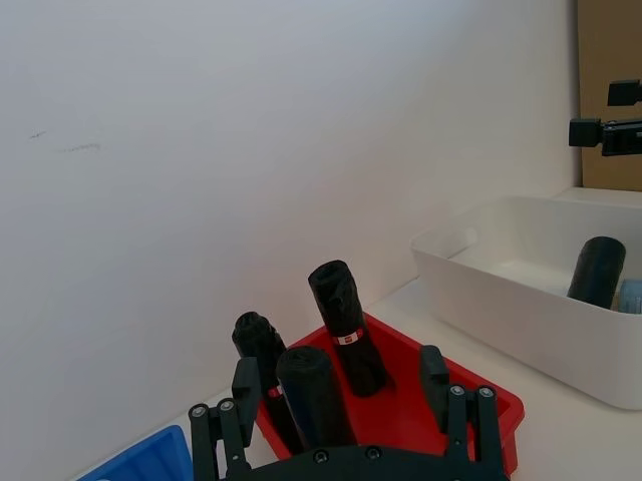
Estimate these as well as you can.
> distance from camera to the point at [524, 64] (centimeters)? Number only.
69.8
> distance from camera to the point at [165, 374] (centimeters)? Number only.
49.4
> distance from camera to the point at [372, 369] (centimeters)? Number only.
43.5
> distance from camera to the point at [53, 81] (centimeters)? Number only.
39.5
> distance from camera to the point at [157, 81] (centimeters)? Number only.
43.8
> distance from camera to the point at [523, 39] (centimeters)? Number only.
68.5
